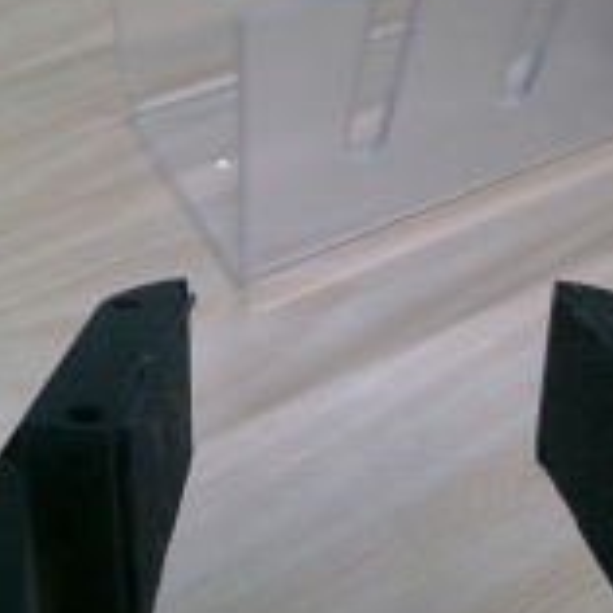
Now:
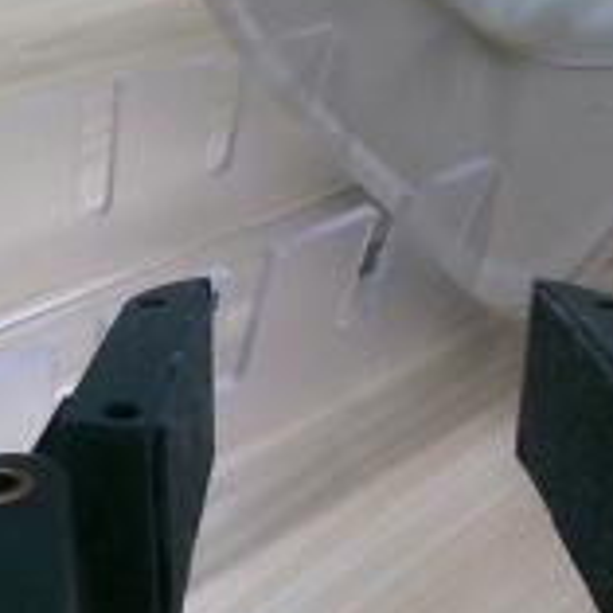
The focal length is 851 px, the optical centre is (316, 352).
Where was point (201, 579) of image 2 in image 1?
[474, 314]
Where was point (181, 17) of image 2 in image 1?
out of view
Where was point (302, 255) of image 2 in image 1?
out of view
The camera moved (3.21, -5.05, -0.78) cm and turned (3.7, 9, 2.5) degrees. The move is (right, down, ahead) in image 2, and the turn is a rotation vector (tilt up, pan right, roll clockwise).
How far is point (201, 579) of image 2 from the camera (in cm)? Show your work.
Same point in image 1: (474, 314)
Lens distortion: small
Without the rotation = (474, 314) rotated by (-3.7, -9, -2.5) degrees = (338, 365)
Shift in y = 365 - 579 = -214 px
Pixels from centre = 365 - 352 = 13 px
Depth = (focal length * move down - pixels from centre * move ahead) / shift = (851 * (-5.05) - 13 * (-0.78)) / (-214) = (-4297.55 - (-10.14)) / (-214) = -4287.41 / (-214) = 20.0 cm
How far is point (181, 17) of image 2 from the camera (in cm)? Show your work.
Same point in image 1: out of view, so can't triangulate
Depth by eye: about 34.4 cm
